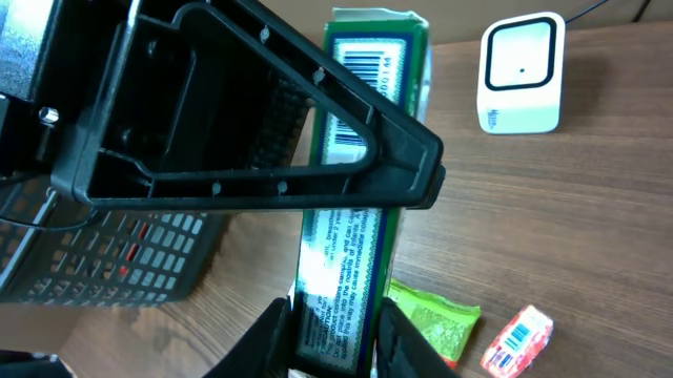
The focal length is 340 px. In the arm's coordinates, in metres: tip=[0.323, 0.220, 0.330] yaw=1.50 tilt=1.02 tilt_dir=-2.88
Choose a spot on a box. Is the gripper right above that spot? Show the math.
Box: pixel (347, 242)
Going straight down, the gripper lands at: (332, 313)
Offset right in the picture ≈ 0.012 m
Offset up in the picture ≈ 0.014 m
Picture right, in the arm's axes = (cos(yaw), sin(yaw)) = (cos(1.50), sin(1.50)) = (0.071, 0.997)
Picture up, in the arm's axes = (-sin(yaw), cos(yaw)) = (-0.997, 0.071)
Move = offset right * picture right + offset up * picture up = 0.012 * (0.071, 0.997) + 0.014 * (-0.997, 0.071) = (-0.013, 0.013) m
Goal = tip + move = (0.323, 0.220) + (-0.013, 0.013) = (0.310, 0.233) m
Length of the move = sqrt((-0.013)^2 + 0.013^2) = 0.018 m
Lined up (within 0.02 m)? 0.018 < 0.02, so yes
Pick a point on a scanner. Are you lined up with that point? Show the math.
Scanner: pixel (517, 72)
Going straight down, the gripper lands at: (332, 313)
Offset right in the picture ≈ 0.104 m
Offset up in the picture ≈ 0.301 m
Picture right, in the arm's axes = (cos(yaw), sin(yaw)) = (cos(1.50), sin(1.50)) = (0.071, 0.997)
Picture up, in the arm's axes = (-sin(yaw), cos(yaw)) = (-0.997, 0.071)
Move = offset right * picture right + offset up * picture up = 0.104 * (0.071, 0.997) + 0.301 * (-0.997, 0.071) = (-0.293, 0.125) m
Goal = tip + move = (0.323, 0.220) + (-0.293, 0.125) = (0.030, 0.345) m
Length of the move = sqrt((-0.293)^2 + 0.125^2) = 0.319 m
Lined up (within 0.02 m)? 0.319 >= 0.02, so no
